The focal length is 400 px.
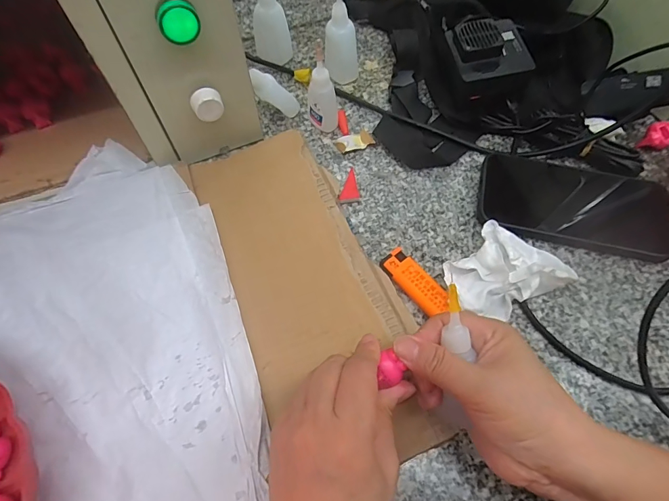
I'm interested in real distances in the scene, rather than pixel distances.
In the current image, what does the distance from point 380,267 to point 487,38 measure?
25.8cm

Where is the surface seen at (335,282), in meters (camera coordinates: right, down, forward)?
(0.001, 0.026, 0.324)

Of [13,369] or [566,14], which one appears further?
[566,14]

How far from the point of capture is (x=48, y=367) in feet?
0.95

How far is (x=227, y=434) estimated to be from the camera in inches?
10.33

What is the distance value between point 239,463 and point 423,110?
1.202 ft

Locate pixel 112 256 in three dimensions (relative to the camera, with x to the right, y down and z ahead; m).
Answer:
(-0.183, 0.005, 0.328)

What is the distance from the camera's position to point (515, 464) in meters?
0.22

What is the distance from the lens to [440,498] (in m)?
0.26

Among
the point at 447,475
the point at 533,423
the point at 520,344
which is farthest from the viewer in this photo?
the point at 447,475

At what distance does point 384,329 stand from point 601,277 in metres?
0.19

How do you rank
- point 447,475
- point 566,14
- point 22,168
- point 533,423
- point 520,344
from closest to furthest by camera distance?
point 533,423, point 520,344, point 447,475, point 22,168, point 566,14

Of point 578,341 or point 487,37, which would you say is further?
point 487,37

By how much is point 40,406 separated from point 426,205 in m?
0.34

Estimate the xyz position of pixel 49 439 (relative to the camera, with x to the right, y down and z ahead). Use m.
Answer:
(-0.190, 0.126, 0.266)

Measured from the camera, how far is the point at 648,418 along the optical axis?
0.927 feet

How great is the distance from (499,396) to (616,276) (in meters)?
0.20

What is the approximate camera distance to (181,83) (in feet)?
1.07

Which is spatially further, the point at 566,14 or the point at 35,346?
the point at 566,14

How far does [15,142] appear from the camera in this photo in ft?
1.29

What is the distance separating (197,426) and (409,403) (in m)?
0.14

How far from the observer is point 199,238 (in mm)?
330

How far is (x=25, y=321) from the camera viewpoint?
30.7 cm
